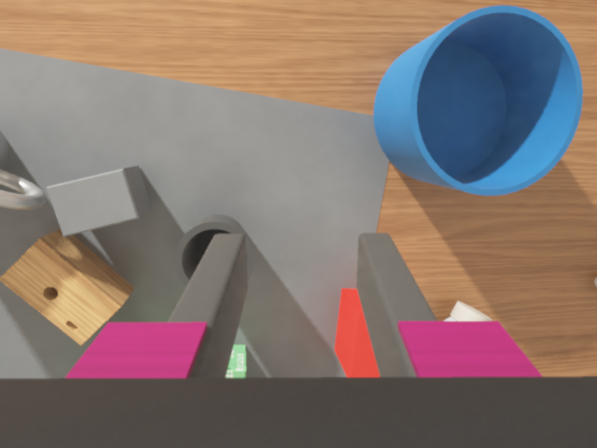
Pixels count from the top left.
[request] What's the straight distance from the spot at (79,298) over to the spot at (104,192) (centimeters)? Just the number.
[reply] 7.8
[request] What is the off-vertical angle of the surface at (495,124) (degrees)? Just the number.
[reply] 90
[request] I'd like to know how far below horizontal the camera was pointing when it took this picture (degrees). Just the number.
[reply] 77
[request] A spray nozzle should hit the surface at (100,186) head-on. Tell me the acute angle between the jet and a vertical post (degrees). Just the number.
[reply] 0
